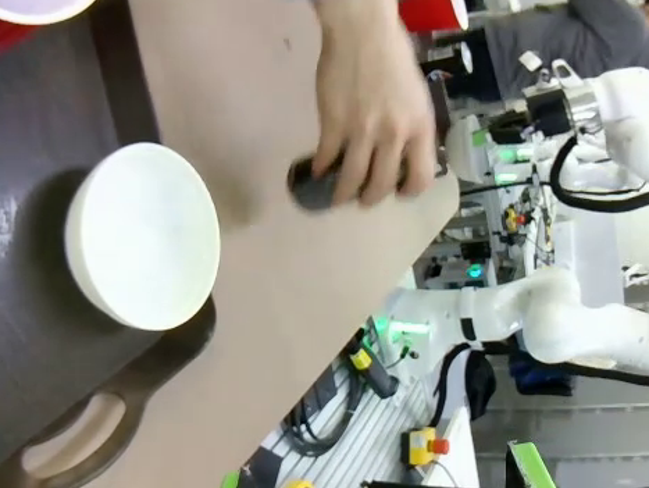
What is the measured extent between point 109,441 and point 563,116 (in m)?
0.71

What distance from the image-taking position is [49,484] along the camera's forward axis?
0.26 m

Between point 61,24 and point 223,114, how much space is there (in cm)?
17.9

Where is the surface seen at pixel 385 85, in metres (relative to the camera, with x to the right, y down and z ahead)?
(0.041, -0.111, 0.338)

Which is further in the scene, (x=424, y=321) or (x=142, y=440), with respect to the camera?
(x=424, y=321)

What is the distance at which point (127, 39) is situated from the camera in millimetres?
322

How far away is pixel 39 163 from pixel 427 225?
2.223ft

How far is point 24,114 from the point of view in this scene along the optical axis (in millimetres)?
277

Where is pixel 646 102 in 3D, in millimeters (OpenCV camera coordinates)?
(485, -225, 638)

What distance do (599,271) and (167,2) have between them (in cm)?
185.4

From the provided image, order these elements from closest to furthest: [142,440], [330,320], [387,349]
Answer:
1. [142,440]
2. [330,320]
3. [387,349]

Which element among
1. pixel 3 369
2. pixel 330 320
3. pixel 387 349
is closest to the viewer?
pixel 3 369

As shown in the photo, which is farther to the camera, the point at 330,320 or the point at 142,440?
the point at 330,320

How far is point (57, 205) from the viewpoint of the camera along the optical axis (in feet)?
0.98

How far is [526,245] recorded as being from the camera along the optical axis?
6.206 feet

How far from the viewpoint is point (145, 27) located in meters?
0.37

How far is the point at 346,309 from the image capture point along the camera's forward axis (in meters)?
0.62

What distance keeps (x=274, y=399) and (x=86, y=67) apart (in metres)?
0.35

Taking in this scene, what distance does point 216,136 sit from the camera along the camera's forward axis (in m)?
0.44

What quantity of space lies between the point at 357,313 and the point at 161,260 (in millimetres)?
360

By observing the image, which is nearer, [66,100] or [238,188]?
[66,100]

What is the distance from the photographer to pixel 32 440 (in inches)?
10.52

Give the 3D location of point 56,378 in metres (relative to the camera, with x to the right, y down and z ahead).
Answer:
(-0.177, 0.085, 0.290)
